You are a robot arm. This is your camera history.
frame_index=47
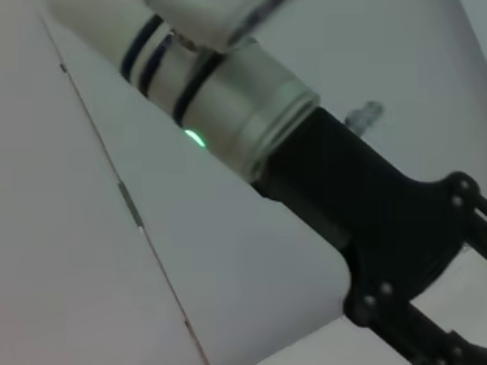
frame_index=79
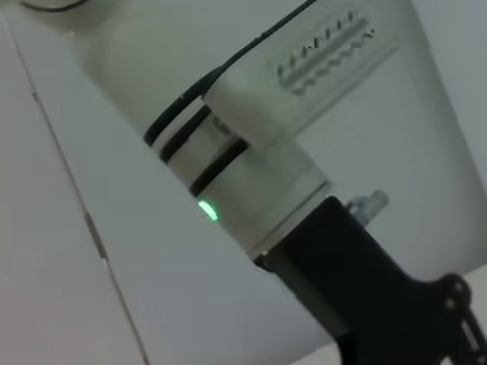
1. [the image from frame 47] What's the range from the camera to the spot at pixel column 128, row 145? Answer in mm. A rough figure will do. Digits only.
793
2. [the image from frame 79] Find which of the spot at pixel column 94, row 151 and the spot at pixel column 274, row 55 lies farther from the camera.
spot at pixel column 94, row 151
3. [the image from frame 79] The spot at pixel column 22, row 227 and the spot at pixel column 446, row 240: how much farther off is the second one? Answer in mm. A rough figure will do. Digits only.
130
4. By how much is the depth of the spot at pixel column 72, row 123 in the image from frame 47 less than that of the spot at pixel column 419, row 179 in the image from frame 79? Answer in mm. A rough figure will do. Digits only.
121
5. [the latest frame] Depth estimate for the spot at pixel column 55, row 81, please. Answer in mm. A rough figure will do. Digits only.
778
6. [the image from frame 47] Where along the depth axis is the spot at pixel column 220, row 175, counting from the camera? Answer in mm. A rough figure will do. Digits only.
820
